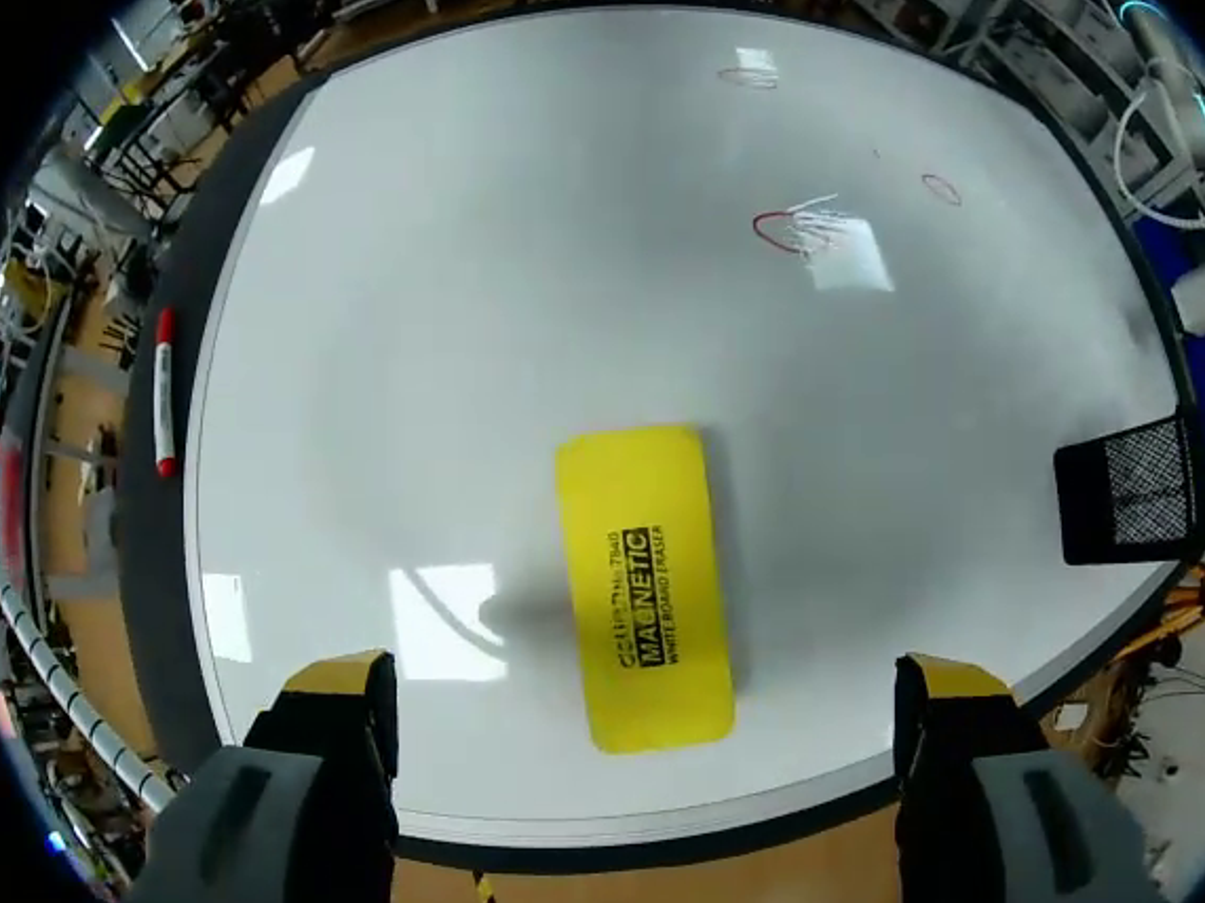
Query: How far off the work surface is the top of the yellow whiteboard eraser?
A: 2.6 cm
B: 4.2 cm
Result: A
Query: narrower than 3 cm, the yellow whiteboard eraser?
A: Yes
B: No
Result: B
